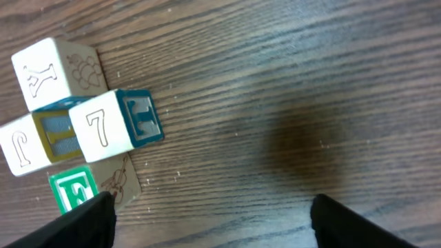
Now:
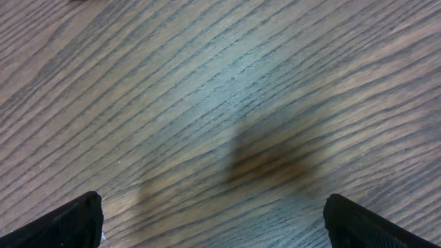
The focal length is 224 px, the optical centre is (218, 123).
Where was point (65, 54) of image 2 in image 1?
out of view
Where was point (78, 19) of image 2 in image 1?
out of view
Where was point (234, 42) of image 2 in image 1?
out of view
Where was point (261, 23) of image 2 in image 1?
out of view
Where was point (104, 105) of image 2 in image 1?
out of view
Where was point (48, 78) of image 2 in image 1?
out of view
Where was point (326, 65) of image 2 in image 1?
out of view
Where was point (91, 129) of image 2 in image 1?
out of view
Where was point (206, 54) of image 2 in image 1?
out of view
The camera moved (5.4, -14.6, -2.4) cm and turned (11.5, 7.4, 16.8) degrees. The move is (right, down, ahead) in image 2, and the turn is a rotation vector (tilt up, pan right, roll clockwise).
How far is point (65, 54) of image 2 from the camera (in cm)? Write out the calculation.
Same point in image 1: out of view, so can't triangulate
Depth ≈ 15.2 cm
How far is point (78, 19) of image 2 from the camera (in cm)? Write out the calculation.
Same point in image 1: out of view, so can't triangulate
Depth ≈ 15.1 cm
